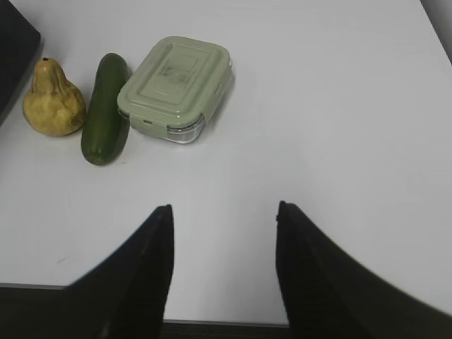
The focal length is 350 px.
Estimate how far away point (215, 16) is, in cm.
56.2
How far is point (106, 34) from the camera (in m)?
0.538
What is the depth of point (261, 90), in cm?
46.7
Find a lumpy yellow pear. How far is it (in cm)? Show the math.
Location: (54, 104)
Opposite edges: (26, 119), (72, 83)
Size in pixels = √((72 - 26)² + (119 - 83)²) = 58 px
Actual size ≈ 6.4 cm
Depth = focal length · actual size / size in pixels = 350 · 6.4 / 58 = 38.6 cm
